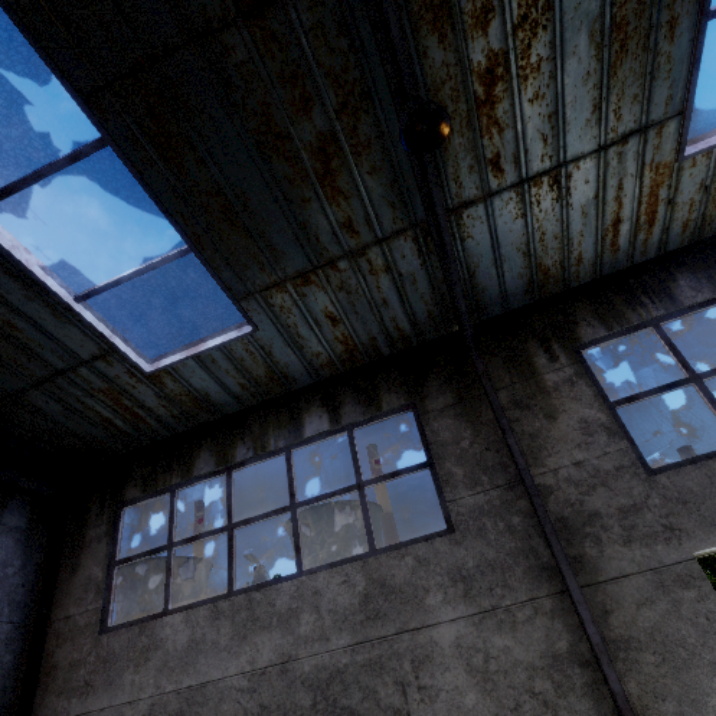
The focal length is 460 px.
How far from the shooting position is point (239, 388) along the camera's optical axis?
7.85 metres

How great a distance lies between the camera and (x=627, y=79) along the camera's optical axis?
5246mm

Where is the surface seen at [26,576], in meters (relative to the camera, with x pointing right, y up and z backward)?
(-5.37, -3.56, -7.29)

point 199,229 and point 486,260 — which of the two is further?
point 486,260

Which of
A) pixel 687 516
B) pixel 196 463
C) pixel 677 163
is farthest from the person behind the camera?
pixel 196 463

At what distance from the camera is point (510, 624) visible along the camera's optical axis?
5.09m

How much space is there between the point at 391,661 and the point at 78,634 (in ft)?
16.4

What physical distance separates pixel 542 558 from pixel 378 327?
3.94 meters

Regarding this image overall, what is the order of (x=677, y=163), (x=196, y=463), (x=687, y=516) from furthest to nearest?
(x=196, y=463), (x=677, y=163), (x=687, y=516)

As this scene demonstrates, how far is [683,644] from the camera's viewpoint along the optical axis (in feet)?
14.8

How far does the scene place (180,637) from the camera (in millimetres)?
6303

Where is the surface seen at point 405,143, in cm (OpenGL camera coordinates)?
(40, 179, -397)

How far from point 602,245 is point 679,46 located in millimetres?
2412

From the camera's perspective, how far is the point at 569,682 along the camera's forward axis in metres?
4.64

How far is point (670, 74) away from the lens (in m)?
5.27

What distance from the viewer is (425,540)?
5978mm

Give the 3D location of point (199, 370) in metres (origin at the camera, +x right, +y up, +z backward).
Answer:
(-2.56, -0.23, -7.43)

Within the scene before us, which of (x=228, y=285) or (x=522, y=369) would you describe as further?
(x=522, y=369)

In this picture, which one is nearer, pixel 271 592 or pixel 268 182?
pixel 268 182

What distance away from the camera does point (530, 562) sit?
5.37m

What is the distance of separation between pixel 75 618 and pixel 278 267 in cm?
634

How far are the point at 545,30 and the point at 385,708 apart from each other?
7433mm

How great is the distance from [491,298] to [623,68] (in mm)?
3137
